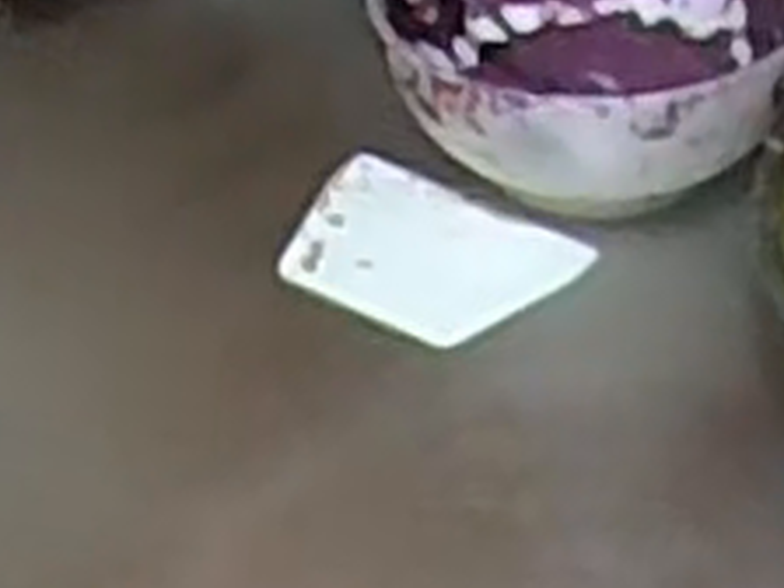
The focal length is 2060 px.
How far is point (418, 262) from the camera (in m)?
0.805
